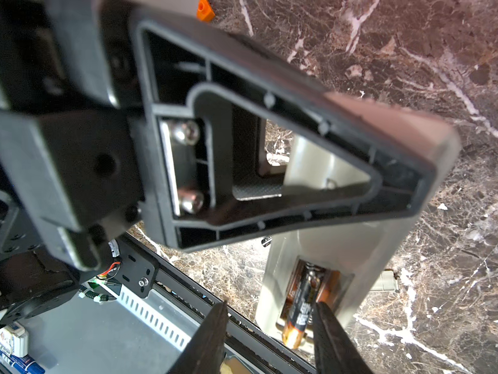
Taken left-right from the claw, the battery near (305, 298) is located 1.8 cm right.
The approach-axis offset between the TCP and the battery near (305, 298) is 0.5 cm.
